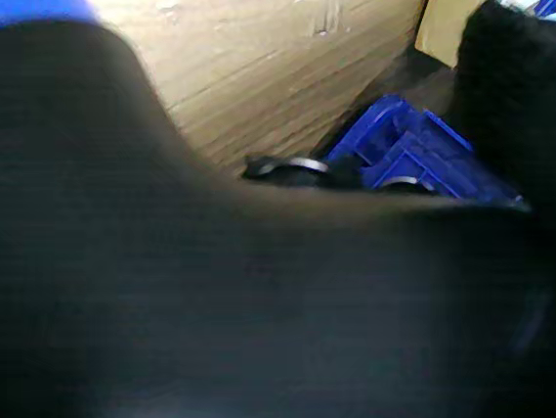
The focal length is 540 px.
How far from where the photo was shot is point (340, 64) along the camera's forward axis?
10.51 inches

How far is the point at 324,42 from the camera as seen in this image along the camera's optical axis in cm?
24.3

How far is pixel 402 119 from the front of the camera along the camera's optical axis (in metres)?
0.314

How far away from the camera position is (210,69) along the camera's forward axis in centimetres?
20.1

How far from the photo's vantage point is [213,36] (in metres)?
0.189

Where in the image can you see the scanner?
(102, 284)

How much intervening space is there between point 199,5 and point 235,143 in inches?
3.37

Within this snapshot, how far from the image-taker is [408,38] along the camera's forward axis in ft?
0.996

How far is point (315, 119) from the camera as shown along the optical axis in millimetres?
291

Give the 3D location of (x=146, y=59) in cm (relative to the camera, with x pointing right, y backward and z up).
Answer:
(-4.2, -17.6, 4.9)

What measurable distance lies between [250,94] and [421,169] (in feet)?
0.362

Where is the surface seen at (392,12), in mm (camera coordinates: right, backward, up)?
(59, -265, 102)

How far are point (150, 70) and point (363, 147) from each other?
0.508 ft

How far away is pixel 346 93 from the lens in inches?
11.60
